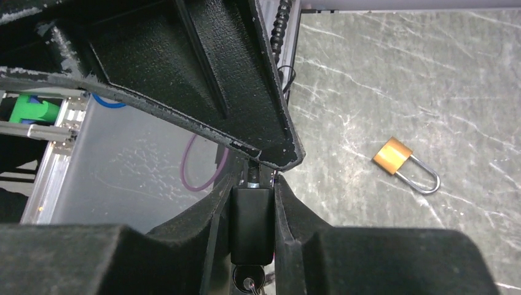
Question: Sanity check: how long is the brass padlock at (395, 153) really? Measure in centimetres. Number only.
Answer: 11.5

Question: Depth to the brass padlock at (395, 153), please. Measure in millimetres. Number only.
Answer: 475

